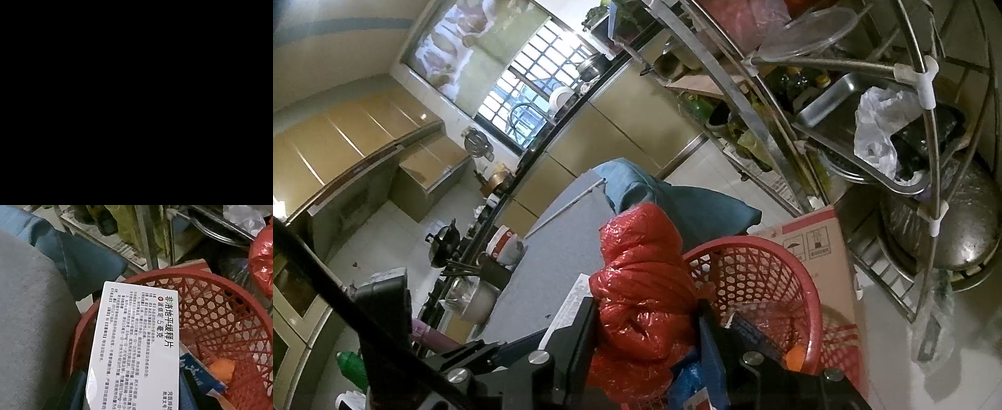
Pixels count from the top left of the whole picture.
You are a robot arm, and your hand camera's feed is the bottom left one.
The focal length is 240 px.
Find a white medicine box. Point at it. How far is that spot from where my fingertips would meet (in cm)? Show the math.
Where the fingertips would meet: pixel (128, 377), depth ≈ 13.1 cm
White medicine box: pixel (134, 371), depth ≈ 11.4 cm
Ahead = object depth − fingertip depth = 11.4 − 13.1 = -1.7 cm
Right of the fingertips ≈ 0.3 cm
Down from the fingertips ≈ -0.8 cm
Straight-line distance = √(ahead² + right² + down²) = √((-1.7)² + 0.3² + (-0.8)²) = 1.9 cm
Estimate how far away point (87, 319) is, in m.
0.28
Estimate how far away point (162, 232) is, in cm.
64.8
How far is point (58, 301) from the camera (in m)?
0.26
